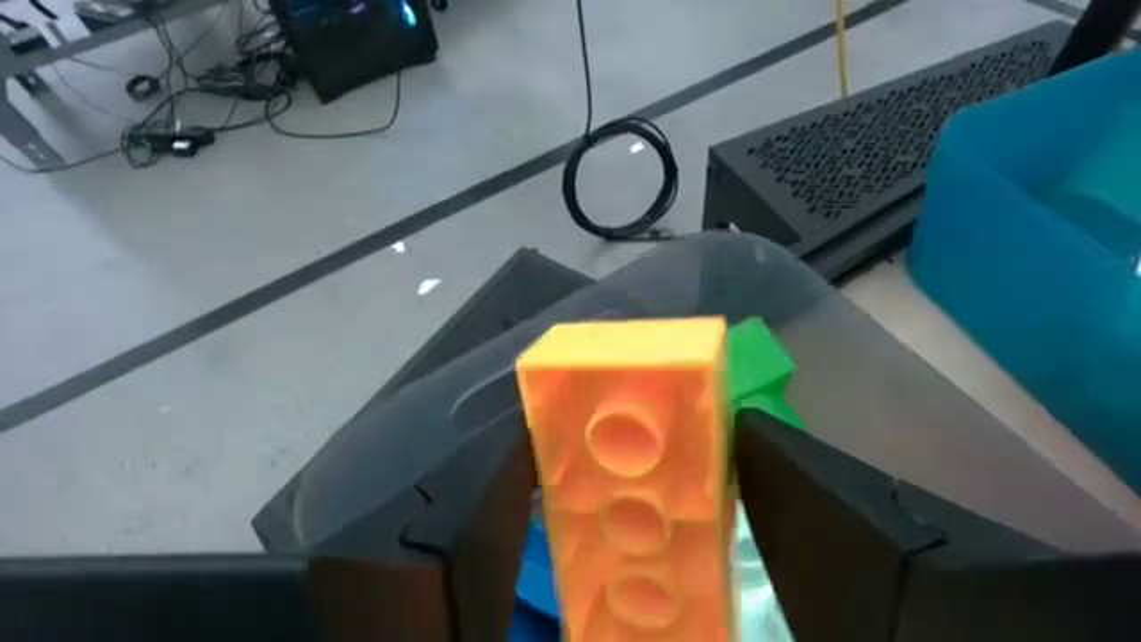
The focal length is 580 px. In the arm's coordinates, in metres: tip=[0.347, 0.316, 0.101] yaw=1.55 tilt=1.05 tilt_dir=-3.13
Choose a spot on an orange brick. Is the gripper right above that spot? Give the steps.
Orange brick: pixel (623, 444)
Spot straight below the gripper: (628, 428)
Gap right in the picture ~ -0.002 m
Gap up in the picture ~ -0.011 m
Picture right, in the arm's axes = (cos(yaw), sin(yaw)) = (cos(1.55), sin(1.55)) = (0.021, 1.000)
Picture up, in the arm's axes = (-sin(yaw), cos(yaw)) = (-1.000, 0.021)
Move = gap right * picture right + gap up * picture up = -0.002 * (0.021, 1.000) + (-0.011) * (-1.000, 0.021) = (0.011, -0.002) m
Target = tip + move = (0.347, 0.316) + (0.011, -0.002) = (0.358, 0.314) m
Length of the move = sqrt(0.011**2 + (-0.002)**2) = 0.011 m
Lined up (within 0.02 m)? 0.011 < 0.02, so yes
